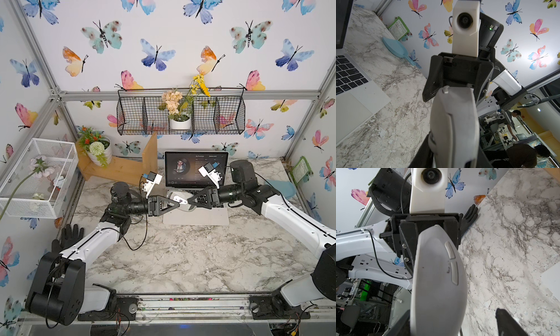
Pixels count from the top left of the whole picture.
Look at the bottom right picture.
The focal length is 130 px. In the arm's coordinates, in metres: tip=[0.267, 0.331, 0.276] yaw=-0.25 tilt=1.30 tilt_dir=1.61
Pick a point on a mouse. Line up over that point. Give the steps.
Mouse: at (438, 289)
Going straight down, the gripper lands at: (459, 319)
Error right in the picture ≈ 0.010 m, ignoring height (the point only appears left of the landing spot because of the viewpoint)
Error up in the picture ≈ 0.010 m
Picture right, in the arm's axes = (cos(yaw), sin(yaw)) = (cos(-0.25), sin(-0.25)) = (0.969, -0.247)
Picture up, in the arm's axes = (-sin(yaw), cos(yaw)) = (0.247, 0.969)
Move = error right * picture right + error up * picture up = 0.010 * (0.969, -0.247) + 0.010 * (0.247, 0.969) = (0.012, 0.007) m
Target = tip + move = (0.267, 0.331) + (0.012, 0.007) = (0.279, 0.338) m
Distance to move = sqrt(0.012^2 + 0.007^2) = 0.014 m
Lined up to begin with (within 0.02 m)? 0.014 < 0.02, so yes
